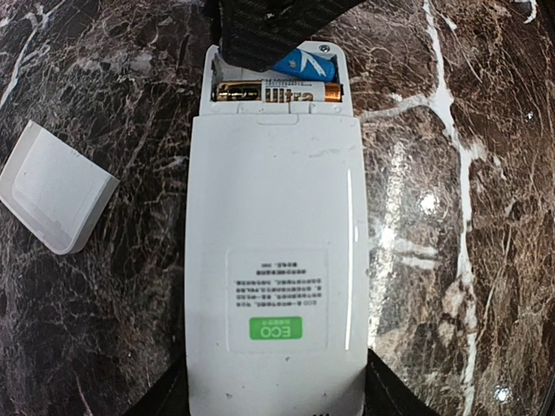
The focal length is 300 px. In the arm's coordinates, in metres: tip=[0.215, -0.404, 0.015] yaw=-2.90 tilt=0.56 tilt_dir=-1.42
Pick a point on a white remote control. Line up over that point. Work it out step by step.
White remote control: at (273, 261)
Spot straight below the gripper: (277, 366)
Offset right in the image ≈ -0.002 m
Offset up in the image ≈ 0.038 m
Image right, in the arm's axes = (cos(yaw), sin(yaw)) = (cos(-2.90), sin(-2.90)) = (-0.971, -0.239)
Image up, in the arm's axes = (-sin(yaw), cos(yaw)) = (0.239, -0.971)
Move = offset right * image right + offset up * image up = -0.002 * (-0.971, -0.239) + 0.038 * (0.239, -0.971) = (0.011, -0.036) m
New position = tip + move = (0.215, -0.404) + (0.011, -0.036) = (0.226, -0.440) m
Length of the move = sqrt(0.011^2 + (-0.036)^2) = 0.038 m
Already lined up (within 0.02 m)? 0.038 >= 0.02, so no
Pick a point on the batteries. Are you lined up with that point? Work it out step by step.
Batteries: at (277, 91)
Spot straight below the gripper: (277, 366)
Offset right in the image ≈ 0.001 m
Offset up in the image ≈ 0.091 m
Image right, in the arm's axes = (cos(yaw), sin(yaw)) = (cos(-2.90), sin(-2.90)) = (-0.971, -0.239)
Image up, in the arm's axes = (-sin(yaw), cos(yaw)) = (0.239, -0.971)
Move = offset right * image right + offset up * image up = 0.001 * (-0.971, -0.239) + 0.091 * (0.239, -0.971) = (0.021, -0.089) m
New position = tip + move = (0.215, -0.404) + (0.021, -0.089) = (0.236, -0.493) m
Length of the move = sqrt(0.021^2 + (-0.089)^2) = 0.091 m
Lined up (within 0.02 m)? 0.091 >= 0.02, so no
